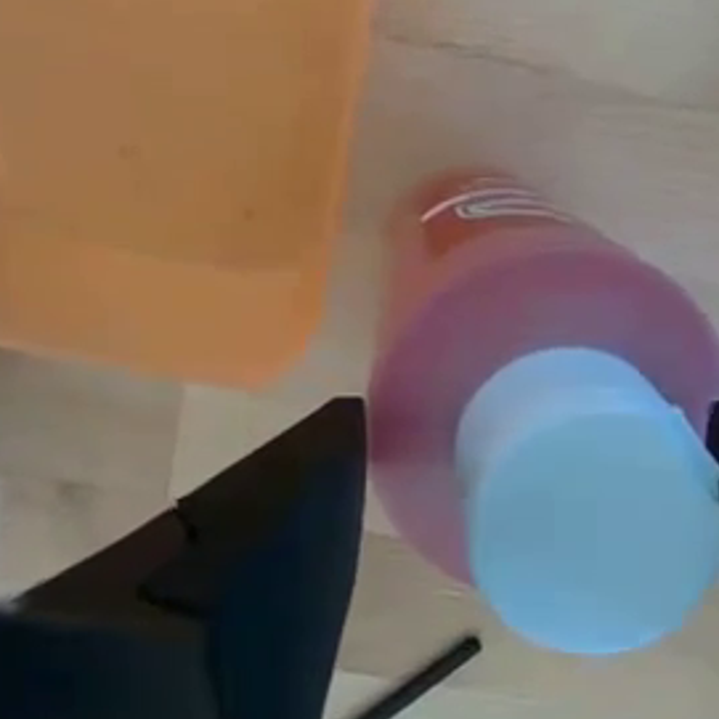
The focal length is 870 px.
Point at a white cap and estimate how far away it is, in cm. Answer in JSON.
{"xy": [595, 521], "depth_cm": 8.5}
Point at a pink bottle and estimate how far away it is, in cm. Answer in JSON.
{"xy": [542, 327], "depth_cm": 10.6}
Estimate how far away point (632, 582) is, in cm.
8.6
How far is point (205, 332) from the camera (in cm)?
24.4
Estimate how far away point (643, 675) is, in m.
0.276
